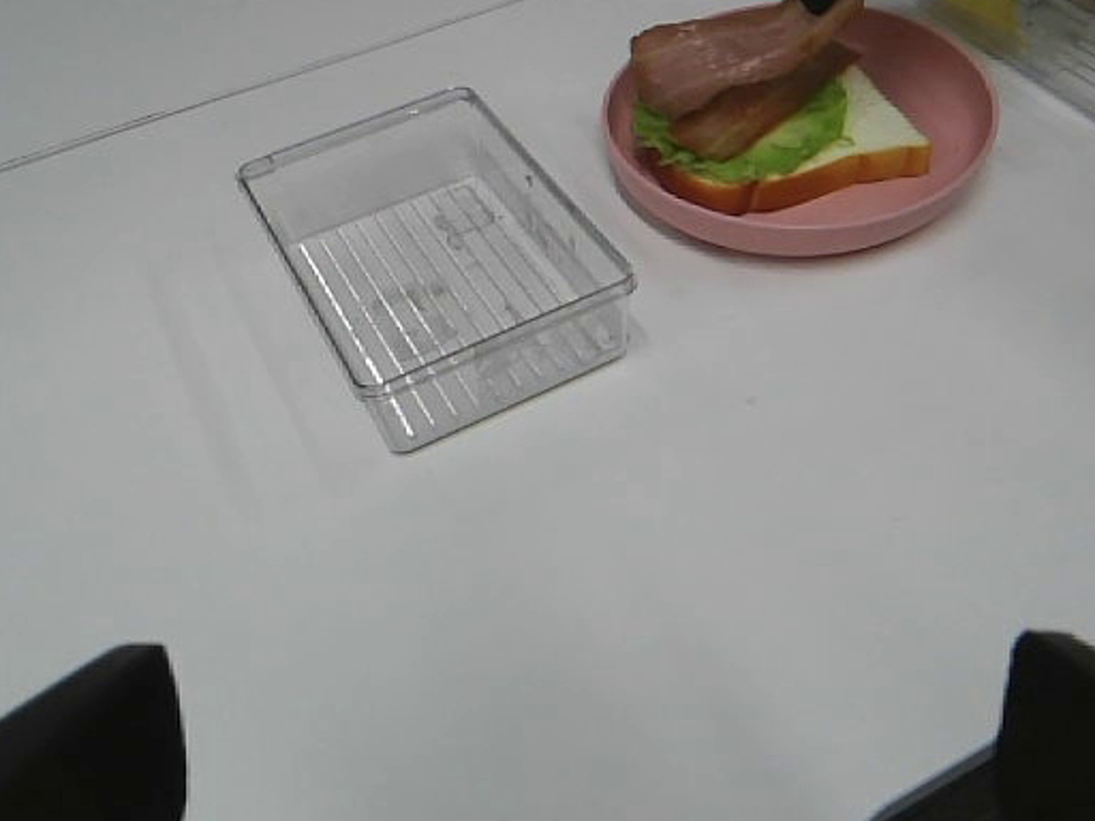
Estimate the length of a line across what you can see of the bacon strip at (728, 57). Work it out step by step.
Actual span: about 10.5 cm
Opposite edges: (635, 79), (835, 33)
Span in the image = sqrt((835 - 635)^2 + (79 - 33)^2) = 205 px
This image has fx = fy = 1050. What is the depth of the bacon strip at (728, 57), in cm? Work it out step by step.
Depth = focal length * actual span / span in the image = 1050 * 10.5 / 205 = 53.8 cm
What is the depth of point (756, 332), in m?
0.505
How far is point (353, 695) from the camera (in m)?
0.395
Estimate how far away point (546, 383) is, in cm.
48.6
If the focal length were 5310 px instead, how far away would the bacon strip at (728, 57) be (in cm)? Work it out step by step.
Depth = focal length * actual span / span in the image = 5310 * 10.5 / 205 = 272.0 cm
